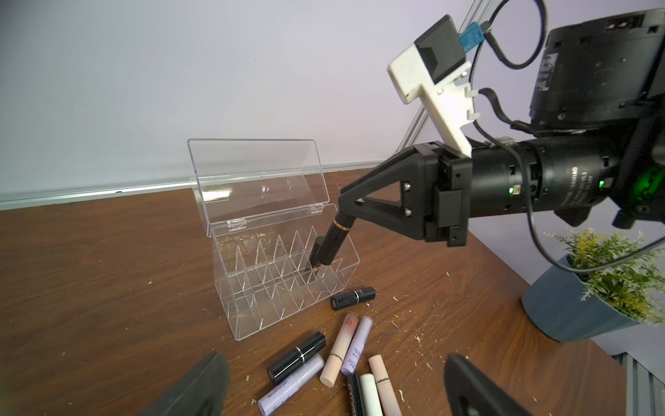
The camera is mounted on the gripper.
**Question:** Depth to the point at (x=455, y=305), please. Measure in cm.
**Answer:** 44.2 cm

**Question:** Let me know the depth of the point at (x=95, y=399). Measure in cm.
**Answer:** 21.6 cm

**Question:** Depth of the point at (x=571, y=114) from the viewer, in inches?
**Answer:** 6.2 in

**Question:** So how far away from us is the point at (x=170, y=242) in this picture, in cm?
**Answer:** 34.8 cm

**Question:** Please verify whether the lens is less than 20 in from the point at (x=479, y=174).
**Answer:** Yep

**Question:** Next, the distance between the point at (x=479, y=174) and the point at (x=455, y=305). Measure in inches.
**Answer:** 13.4 in

